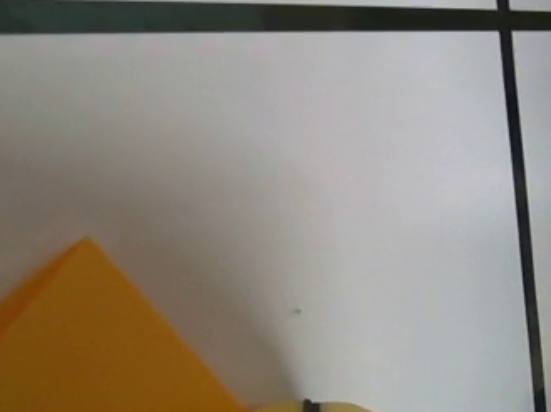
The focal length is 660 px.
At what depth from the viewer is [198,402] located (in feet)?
0.282

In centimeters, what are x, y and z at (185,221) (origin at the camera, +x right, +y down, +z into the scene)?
(-1.2, 0.2, 8.7)

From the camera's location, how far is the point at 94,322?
78mm

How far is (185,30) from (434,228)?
54 millimetres

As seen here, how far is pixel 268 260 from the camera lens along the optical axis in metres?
0.094

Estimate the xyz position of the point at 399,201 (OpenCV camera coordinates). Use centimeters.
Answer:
(2.0, -0.1, 10.8)

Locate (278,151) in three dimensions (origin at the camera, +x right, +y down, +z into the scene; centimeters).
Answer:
(0.1, -0.8, 9.5)

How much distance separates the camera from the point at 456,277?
116 mm

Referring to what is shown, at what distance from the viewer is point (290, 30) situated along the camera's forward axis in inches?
3.77

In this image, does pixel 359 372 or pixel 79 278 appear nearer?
pixel 79 278

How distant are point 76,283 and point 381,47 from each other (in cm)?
6.0

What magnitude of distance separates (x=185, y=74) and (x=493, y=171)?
63 mm

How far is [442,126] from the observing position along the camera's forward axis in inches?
4.47

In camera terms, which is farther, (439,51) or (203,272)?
(439,51)

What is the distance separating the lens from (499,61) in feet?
0.401

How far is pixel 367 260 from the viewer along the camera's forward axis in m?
0.104

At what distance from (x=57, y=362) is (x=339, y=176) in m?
0.048

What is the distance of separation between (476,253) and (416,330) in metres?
0.020

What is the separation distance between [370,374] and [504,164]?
0.048 m

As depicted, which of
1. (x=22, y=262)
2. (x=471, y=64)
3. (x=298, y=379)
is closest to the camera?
(x=22, y=262)

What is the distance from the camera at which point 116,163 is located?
0.268 ft

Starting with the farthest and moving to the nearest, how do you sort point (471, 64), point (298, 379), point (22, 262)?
1. point (471, 64)
2. point (298, 379)
3. point (22, 262)

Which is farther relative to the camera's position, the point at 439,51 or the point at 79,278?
the point at 439,51
